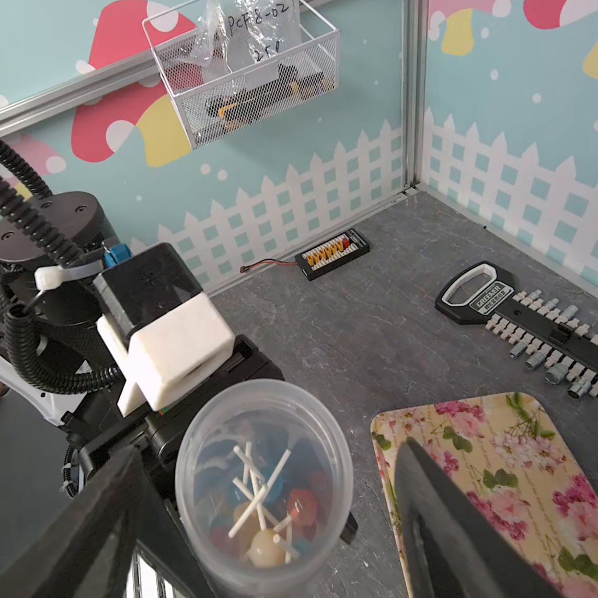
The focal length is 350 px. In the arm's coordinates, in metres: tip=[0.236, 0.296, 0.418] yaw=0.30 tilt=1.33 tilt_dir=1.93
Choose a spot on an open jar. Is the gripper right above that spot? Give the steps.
Open jar: pixel (336, 460)
Where the gripper would land: (284, 508)
Offset right in the image: about 0.017 m
Offset up in the image: about 0.012 m
Image right, in the arm's axes = (cos(yaw), sin(yaw)) = (cos(0.30), sin(0.30)) = (0.955, 0.296)
Image up, in the arm's axes = (-sin(yaw), cos(yaw)) = (-0.296, 0.955)
Move = offset right * image right + offset up * image up = 0.017 * (0.955, 0.296) + 0.012 * (-0.296, 0.955) = (0.013, 0.016) m
New position = tip + move = (0.236, 0.296) + (0.013, 0.016) = (0.249, 0.312) m
Length of the move = sqrt(0.013^2 + 0.016^2) = 0.021 m
Lined up (within 0.02 m)? 0.021 >= 0.02, so no
